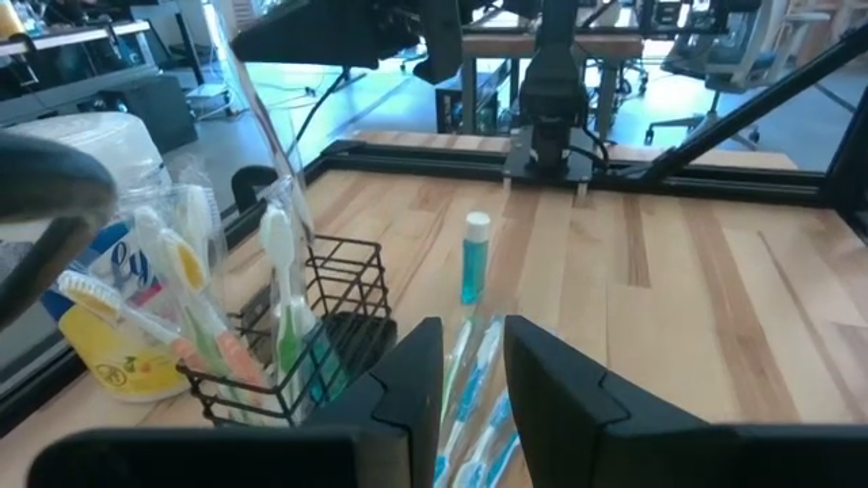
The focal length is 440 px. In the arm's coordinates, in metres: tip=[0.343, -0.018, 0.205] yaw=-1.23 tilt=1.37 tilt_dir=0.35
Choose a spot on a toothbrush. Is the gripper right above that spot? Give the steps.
Toothbrush: at (83, 289)
Where the gripper would land: below the picture
Error right in the picture: about -0.184 m
Error up in the picture: about 0.086 m
Picture right, in the arm's axes = (cos(yaw), sin(yaw)) = (cos(-1.23), sin(-1.23)) = (0.334, -0.942)
Picture up, in the arm's axes = (-sin(yaw), cos(yaw)) = (0.942, 0.334)
Move = error right * picture right + error up * picture up = -0.184 * (0.334, -0.942) + 0.086 * (0.942, 0.334) = (0.020, 0.202) m
New position = tip + move = (0.343, -0.018) + (0.020, 0.202) = (0.363, 0.184) m
Distance to move = sqrt(0.020^2 + 0.202^2) = 0.203 m
Lined up (within 0.02 m)? 0.203 >= 0.02, so no
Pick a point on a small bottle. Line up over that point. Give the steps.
Small bottle: at (475, 270)
Where the gripper would land: below the picture
Error right in the picture: about 0.020 m
Error up in the picture: about 0.267 m
Picture right, in the arm's axes = (cos(yaw), sin(yaw)) = (cos(-1.23), sin(-1.23)) = (0.334, -0.942)
Picture up, in the arm's axes = (-sin(yaw), cos(yaw)) = (0.942, 0.334)
Move = error right * picture right + error up * picture up = 0.020 * (0.334, -0.942) + 0.267 * (0.942, 0.334) = (0.258, 0.070) m
New position = tip + move = (0.343, -0.018) + (0.258, 0.070) = (0.601, 0.052) m
Distance to move = sqrt(0.258^2 + 0.070^2) = 0.267 m
Lined up before moving (within 0.02 m)? 0.267 >= 0.02, so no
